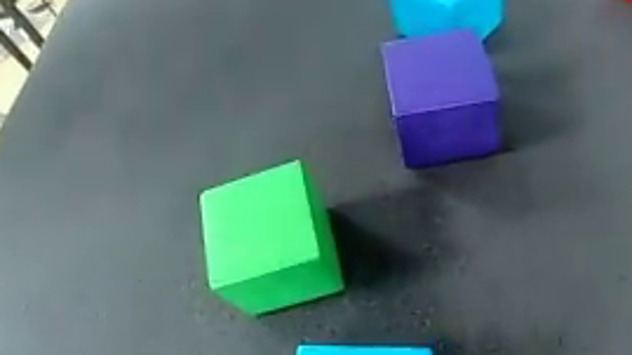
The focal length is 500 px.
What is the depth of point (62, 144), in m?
0.193
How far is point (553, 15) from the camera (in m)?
0.178
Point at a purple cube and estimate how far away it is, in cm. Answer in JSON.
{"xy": [440, 76], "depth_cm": 13.5}
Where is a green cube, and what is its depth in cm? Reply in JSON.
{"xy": [266, 231], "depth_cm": 12.3}
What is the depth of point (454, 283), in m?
0.141
